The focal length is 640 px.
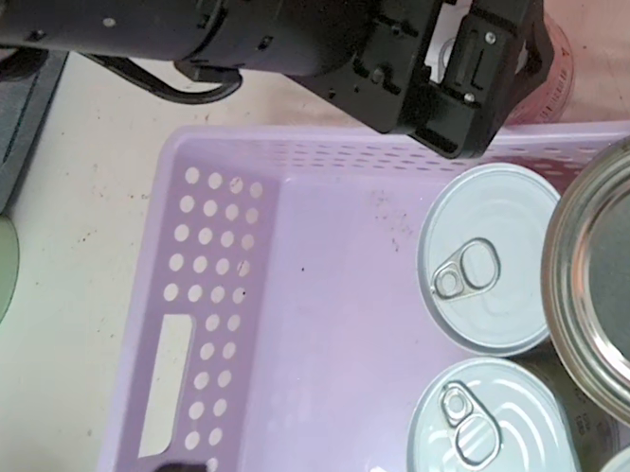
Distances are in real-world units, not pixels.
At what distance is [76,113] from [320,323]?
0.319 meters

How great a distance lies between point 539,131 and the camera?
249 millimetres

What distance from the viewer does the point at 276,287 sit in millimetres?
429

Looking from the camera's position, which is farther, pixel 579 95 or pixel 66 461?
pixel 66 461

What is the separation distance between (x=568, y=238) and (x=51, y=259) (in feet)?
1.580

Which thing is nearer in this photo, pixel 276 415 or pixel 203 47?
pixel 203 47

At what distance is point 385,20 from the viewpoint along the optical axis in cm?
22.1

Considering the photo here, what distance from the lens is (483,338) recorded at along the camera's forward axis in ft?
0.880

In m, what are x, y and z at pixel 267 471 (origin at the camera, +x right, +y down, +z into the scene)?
(-0.022, 0.126, 0.414)

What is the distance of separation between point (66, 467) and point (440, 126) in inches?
16.27

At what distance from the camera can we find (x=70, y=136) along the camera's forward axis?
0.601 m

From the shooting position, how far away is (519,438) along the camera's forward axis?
254 mm

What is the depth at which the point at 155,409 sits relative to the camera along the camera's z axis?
1.374 feet

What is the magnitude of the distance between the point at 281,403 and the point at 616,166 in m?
0.275

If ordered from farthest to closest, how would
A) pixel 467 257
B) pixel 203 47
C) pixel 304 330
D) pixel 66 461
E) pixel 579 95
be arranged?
pixel 66 461 → pixel 304 330 → pixel 579 95 → pixel 467 257 → pixel 203 47

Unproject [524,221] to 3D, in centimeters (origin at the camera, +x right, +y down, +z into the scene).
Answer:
(8.8, -0.5, 26.0)

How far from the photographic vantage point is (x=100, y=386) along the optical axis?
1.726 feet

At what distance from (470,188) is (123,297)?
321 mm

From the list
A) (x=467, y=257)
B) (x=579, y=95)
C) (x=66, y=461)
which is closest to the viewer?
(x=467, y=257)

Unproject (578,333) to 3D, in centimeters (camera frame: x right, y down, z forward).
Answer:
(8.3, 3.0, 19.5)

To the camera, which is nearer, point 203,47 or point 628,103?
point 203,47

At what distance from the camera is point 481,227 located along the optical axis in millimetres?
274

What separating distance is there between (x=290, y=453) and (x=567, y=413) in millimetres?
201
